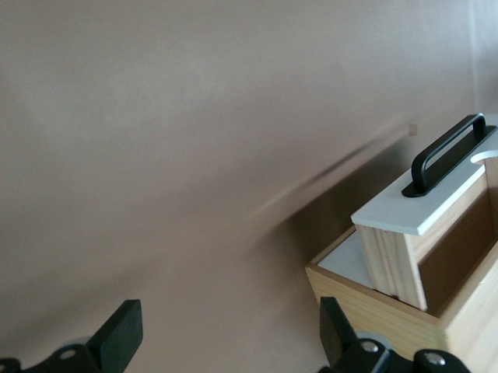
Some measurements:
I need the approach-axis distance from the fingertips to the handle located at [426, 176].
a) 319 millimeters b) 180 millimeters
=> b
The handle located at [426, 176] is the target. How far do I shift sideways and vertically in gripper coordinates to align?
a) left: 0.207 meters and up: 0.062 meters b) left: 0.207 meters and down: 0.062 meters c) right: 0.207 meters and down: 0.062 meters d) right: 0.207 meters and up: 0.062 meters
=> d
